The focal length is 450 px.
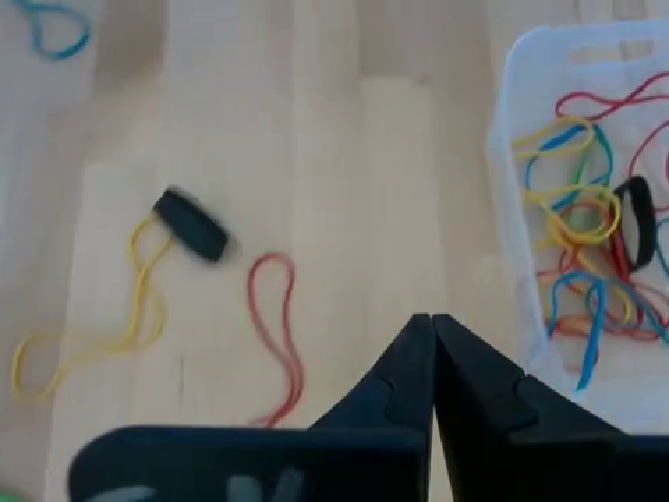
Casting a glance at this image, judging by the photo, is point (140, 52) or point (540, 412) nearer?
point (540, 412)

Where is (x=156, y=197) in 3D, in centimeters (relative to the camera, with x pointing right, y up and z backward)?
(-11.5, 3.5, -30.5)

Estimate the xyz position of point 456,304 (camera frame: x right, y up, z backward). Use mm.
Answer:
(75, -33, -271)

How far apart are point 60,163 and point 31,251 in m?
0.061

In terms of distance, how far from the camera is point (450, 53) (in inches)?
12.43

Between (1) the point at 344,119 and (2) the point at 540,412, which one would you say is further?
(1) the point at 344,119

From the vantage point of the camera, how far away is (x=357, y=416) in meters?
0.060

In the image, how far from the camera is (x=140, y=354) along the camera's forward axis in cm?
27.9

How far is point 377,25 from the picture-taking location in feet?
1.069

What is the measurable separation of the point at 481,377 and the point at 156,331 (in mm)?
250

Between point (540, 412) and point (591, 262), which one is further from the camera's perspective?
point (591, 262)

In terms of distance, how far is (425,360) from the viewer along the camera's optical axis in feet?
0.254

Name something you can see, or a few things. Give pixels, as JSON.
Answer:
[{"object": "yellow band", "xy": [131, 335]}, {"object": "red band", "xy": [276, 328]}]

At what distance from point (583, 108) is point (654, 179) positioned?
0.067 meters

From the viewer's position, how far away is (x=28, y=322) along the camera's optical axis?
0.952 feet

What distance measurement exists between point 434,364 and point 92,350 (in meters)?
0.264

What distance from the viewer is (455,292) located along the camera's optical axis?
0.272m

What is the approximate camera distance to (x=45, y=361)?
28.3 cm
